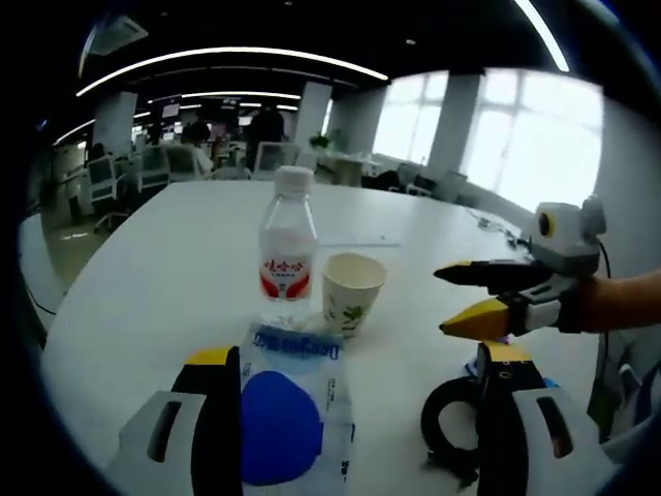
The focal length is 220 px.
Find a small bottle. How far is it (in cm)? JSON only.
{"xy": [287, 235], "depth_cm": 17.0}
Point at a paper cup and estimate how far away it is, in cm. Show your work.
Position in the image: (354, 278)
Opposite edges: (327, 327), (363, 256)
Size in the image = √((363 − 327)² + (327 − 256)²) = 80 px
Actual size ≈ 9.3 cm
Depth = focal length × actual size ÷ size in the image = 220 × 9.3 ÷ 80 = 25.6 cm
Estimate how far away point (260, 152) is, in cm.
173.5
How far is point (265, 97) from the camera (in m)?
4.072
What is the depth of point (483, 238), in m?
0.799
